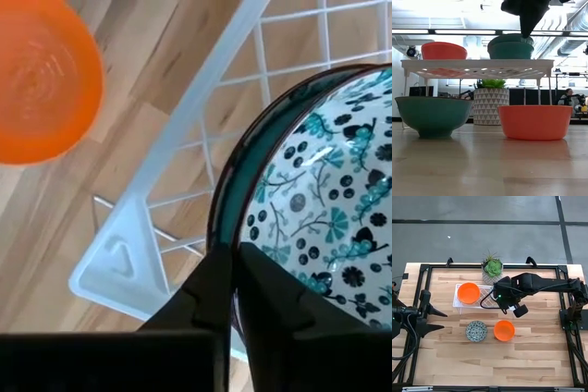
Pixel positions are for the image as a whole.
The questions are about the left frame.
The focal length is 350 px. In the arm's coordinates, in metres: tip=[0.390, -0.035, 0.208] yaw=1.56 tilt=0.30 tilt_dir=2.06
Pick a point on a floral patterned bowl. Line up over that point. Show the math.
Floral patterned bowl: pixel (359, 207)
Spot straight below the gripper: (148, 166)
Gap right in the picture ~ 0.080 m
Gap up in the picture ~ 0.000 m
Picture right, in the arm's axes = (cos(yaw), sin(yaw)) = (cos(1.56), sin(1.56)) = (0.011, 1.000)
Picture up, in the arm's axes = (-sin(yaw), cos(yaw)) = (-1.000, 0.011)
Move = gap right * picture right + gap up * picture up = 0.080 * (0.011, 1.000) + 0.000 * (-1.000, 0.011) = (0.001, 0.080) m
Target = tip + move = (0.390, -0.035) + (0.001, 0.080) = (0.391, 0.045) m
Distance to move = sqrt(0.001**2 + 0.080**2) = 0.080 m
Lined up to begin with (within 0.02 m)? 0.080 >= 0.02, so no
